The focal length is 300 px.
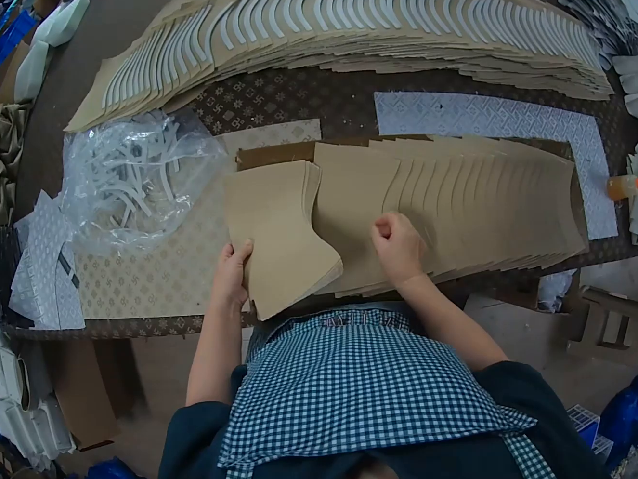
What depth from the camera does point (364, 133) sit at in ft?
1.85

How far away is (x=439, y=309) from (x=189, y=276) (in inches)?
18.93

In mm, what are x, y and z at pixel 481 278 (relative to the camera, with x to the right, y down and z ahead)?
(334, 79, 542)

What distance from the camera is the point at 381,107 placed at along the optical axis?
562mm

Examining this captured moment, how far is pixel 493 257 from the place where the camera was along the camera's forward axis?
51.8 centimetres

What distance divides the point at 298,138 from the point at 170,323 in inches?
18.86

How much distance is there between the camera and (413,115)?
1.843 ft

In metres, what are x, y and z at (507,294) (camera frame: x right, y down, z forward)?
(0.863, 0.253, 1.144)

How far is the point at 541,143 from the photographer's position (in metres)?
0.54

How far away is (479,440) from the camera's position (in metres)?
0.15

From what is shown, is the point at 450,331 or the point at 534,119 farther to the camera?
the point at 534,119

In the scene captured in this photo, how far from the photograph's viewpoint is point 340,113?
1.872 feet

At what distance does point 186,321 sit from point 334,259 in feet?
1.20

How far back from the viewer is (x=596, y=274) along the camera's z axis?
3.842 ft

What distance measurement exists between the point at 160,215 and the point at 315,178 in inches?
13.79

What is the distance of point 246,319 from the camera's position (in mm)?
567

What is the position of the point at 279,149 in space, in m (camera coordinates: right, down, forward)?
(-0.080, -0.177, 0.566)

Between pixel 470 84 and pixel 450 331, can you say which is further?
pixel 470 84

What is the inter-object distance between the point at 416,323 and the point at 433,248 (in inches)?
6.49

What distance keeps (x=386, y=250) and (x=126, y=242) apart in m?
0.56
